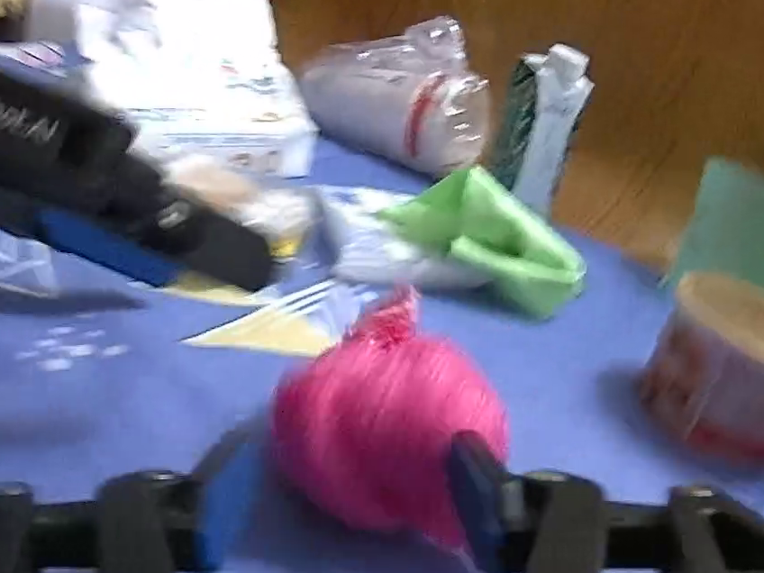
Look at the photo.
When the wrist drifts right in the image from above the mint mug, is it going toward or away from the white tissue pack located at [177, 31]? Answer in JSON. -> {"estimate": "away from"}
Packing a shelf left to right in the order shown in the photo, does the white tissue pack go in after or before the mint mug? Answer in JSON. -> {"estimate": "before"}
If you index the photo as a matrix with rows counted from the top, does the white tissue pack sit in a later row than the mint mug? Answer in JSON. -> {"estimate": "no"}
